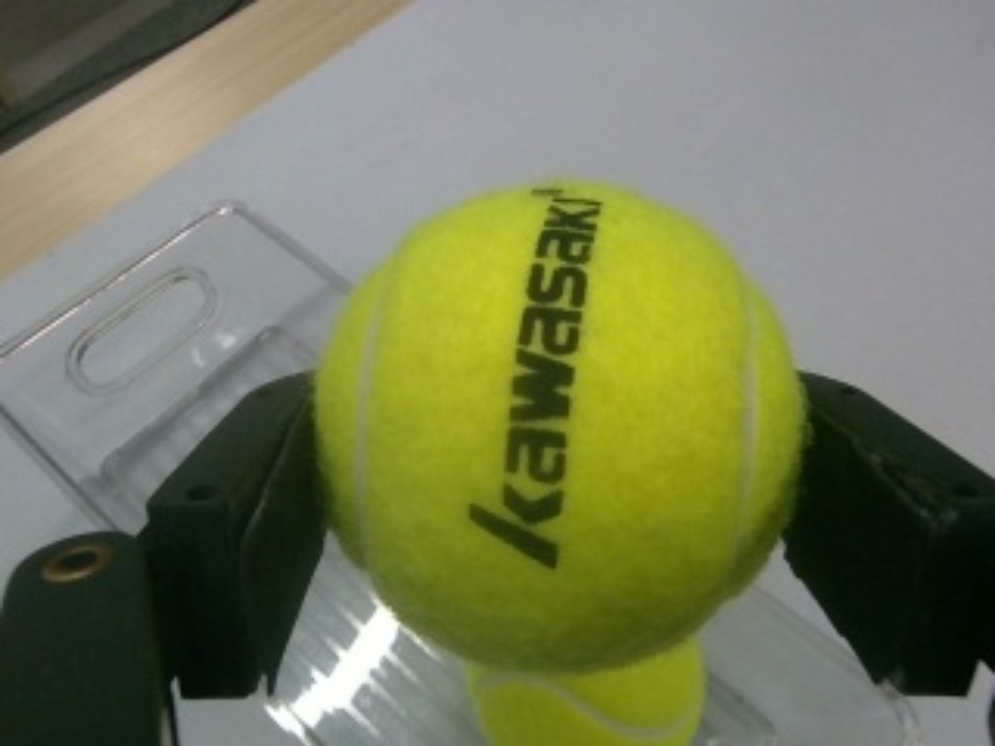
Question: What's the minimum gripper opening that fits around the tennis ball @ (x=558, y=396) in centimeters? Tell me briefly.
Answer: To grasp the tennis ball @ (x=558, y=396), the gripper must open about 4.9 centimetres.

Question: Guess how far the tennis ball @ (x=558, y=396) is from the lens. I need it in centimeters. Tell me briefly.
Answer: Relative to the camera, the tennis ball @ (x=558, y=396) sits at a depth of 5.8 centimetres.

